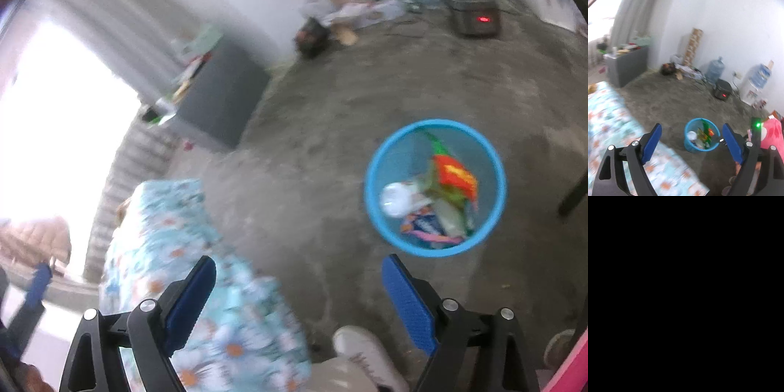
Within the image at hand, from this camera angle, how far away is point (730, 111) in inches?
45.23

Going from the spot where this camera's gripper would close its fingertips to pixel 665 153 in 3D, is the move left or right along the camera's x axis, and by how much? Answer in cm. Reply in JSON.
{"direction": "left", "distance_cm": 6.4}

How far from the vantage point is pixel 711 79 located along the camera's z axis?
1501 mm

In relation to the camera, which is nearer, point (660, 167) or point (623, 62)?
point (660, 167)

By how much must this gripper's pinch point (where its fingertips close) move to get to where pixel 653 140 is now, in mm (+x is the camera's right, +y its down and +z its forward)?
(-43, 7, -38)

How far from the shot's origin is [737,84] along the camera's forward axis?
5.056 feet

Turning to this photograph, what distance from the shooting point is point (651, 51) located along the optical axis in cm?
121.3

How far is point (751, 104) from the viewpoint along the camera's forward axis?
4.580 ft

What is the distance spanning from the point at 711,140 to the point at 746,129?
70.8 centimetres

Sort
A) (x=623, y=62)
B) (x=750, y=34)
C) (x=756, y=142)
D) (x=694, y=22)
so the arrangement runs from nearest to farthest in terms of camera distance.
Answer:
(x=756, y=142)
(x=623, y=62)
(x=750, y=34)
(x=694, y=22)

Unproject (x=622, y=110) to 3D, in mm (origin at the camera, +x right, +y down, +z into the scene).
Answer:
(-216, 39, 260)

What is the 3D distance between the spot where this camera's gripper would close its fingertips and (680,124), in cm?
73.7

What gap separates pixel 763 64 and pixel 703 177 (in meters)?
1.799

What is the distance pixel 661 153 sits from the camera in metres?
0.204

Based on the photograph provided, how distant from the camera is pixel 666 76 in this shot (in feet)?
4.499

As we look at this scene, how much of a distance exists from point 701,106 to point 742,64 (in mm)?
1063

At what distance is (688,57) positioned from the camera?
1.478 meters

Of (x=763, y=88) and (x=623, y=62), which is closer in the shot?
(x=623, y=62)

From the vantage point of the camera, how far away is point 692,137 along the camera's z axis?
577 millimetres

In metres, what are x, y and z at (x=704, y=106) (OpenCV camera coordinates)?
(0.214, 0.098, 1.090)

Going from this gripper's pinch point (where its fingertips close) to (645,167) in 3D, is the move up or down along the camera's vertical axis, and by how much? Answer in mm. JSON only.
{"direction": "down", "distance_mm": 121}

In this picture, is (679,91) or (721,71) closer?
(679,91)

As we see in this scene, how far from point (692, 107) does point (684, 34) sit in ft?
4.390

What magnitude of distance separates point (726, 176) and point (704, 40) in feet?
5.984

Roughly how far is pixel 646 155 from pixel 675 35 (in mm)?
1644

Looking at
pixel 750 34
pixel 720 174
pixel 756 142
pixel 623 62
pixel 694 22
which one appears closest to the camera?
pixel 756 142

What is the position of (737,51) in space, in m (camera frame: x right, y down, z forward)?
(0.833, -0.783, 1.227)
